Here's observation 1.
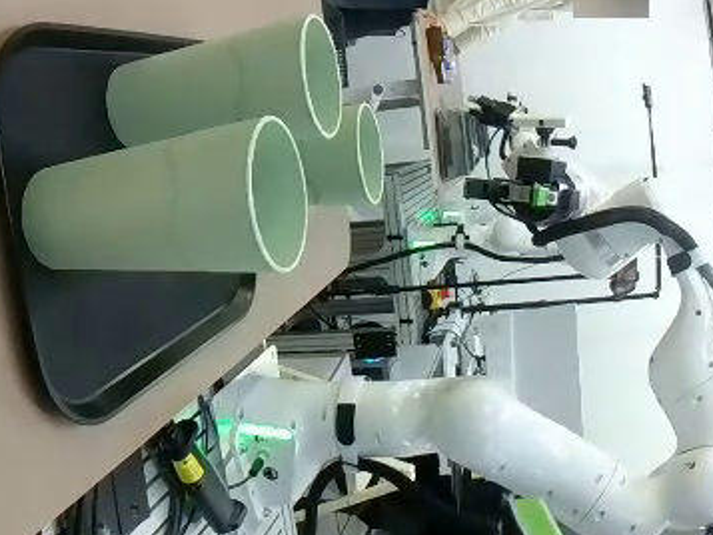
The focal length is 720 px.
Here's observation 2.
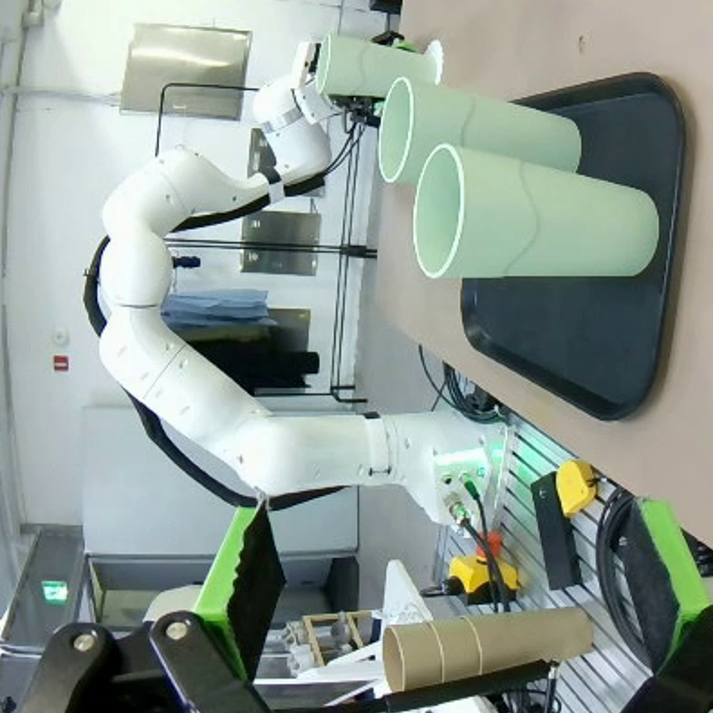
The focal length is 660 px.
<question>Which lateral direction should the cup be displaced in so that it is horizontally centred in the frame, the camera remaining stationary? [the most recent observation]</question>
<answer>left</answer>
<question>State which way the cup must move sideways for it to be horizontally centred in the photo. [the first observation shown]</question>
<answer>right</answer>
